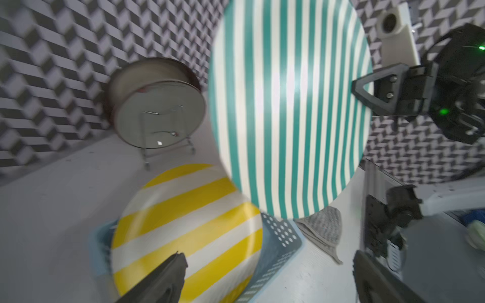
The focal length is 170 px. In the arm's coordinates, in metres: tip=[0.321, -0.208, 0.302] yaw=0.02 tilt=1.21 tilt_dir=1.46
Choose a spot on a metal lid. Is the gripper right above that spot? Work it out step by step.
Metal lid: at (157, 112)
Going straight down, the gripper lands at: (203, 299)
Gap right in the picture ≈ -0.163 m
Gap up in the picture ≈ 0.290 m
Picture right, in the arm's axes = (cos(yaw), sin(yaw)) = (cos(0.02), sin(0.02)) = (1.000, 0.020)
Picture up, in the arm's axes = (-sin(yaw), cos(yaw)) = (-0.020, 1.000)
Move = gap right · picture right + gap up · picture up = -0.163 · (1.000, 0.020) + 0.290 · (-0.020, 1.000) = (-0.169, 0.287) m
New position = tip + move = (0.321, -0.208) + (-0.169, 0.287) = (0.152, 0.079) m
Distance to move = √((-0.169)² + 0.287²) = 0.333 m
Lined up (within 0.02 m)? 0.333 ≥ 0.02, so no
